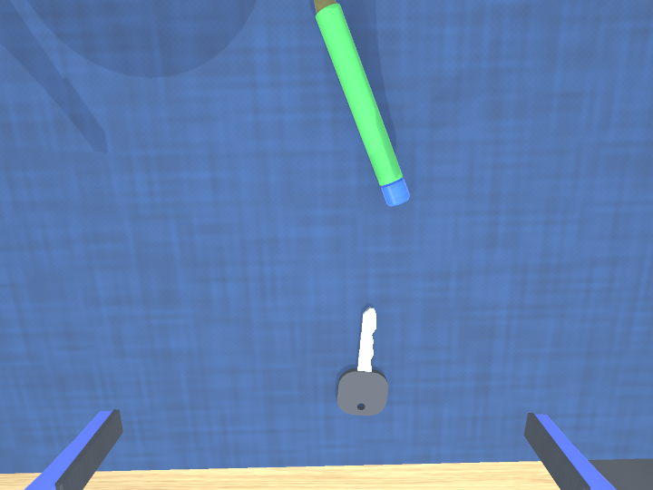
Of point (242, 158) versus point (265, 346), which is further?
point (265, 346)

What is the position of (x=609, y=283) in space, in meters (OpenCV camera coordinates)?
(0.133, 0.018, 0.175)

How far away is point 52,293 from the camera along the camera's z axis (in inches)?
6.93

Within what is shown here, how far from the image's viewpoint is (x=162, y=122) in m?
0.157

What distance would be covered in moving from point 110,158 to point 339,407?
0.528 ft

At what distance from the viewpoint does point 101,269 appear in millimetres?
173

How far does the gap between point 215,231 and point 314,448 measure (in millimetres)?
126

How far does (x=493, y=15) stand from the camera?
147 millimetres

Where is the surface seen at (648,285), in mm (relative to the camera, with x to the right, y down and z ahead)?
(152, 19, 175)

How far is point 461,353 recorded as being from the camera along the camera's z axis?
0.603 feet

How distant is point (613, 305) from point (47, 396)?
0.285m

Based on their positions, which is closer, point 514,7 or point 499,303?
point 514,7

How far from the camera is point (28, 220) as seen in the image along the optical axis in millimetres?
168

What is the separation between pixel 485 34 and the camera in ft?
0.489

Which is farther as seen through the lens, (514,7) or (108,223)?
(108,223)

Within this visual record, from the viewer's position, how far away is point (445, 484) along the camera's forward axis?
0.974 metres

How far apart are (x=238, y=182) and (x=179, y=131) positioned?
33 mm
